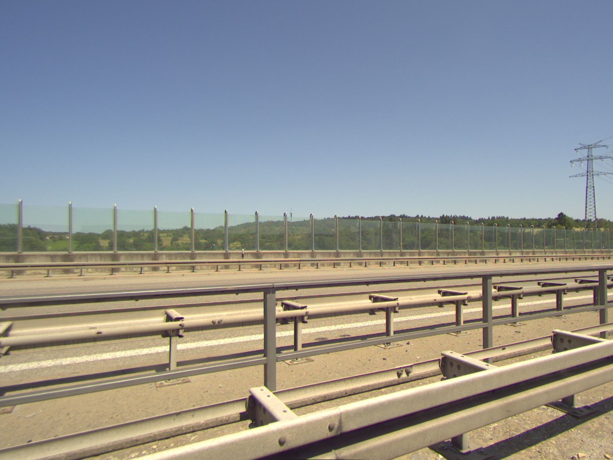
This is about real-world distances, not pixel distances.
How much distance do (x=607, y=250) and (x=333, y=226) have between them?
37.7 metres

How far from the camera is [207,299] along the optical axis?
9.97 m

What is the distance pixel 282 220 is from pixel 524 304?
18.2m

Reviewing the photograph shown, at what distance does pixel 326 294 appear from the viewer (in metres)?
10.6

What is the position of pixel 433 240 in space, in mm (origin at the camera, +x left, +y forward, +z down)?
(-10904, 31670, 848)

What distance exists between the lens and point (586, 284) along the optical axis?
742 cm

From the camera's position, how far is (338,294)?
415 inches

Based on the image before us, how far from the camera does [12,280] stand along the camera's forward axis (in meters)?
8.50

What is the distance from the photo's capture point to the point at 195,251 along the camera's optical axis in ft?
74.1

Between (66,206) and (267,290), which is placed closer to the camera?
(267,290)

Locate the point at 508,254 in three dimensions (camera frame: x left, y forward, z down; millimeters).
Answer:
(-18906, 34380, 2179)

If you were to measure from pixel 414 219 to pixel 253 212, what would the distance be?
1408 cm

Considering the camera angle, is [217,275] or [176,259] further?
[176,259]

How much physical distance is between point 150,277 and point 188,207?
5.97 m

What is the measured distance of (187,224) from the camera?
2264 cm

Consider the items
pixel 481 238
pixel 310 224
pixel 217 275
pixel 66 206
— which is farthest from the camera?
pixel 481 238

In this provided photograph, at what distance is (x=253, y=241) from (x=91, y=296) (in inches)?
545

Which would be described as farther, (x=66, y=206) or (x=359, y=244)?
(x=359, y=244)

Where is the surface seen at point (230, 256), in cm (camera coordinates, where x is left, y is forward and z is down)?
(441, 2235, 150)

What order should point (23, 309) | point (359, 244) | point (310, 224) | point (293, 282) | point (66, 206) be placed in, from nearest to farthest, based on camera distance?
1. point (23, 309)
2. point (293, 282)
3. point (66, 206)
4. point (310, 224)
5. point (359, 244)

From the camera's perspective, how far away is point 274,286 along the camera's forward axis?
13087 mm

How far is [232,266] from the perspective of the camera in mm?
23345

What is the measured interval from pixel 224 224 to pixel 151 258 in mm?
4772
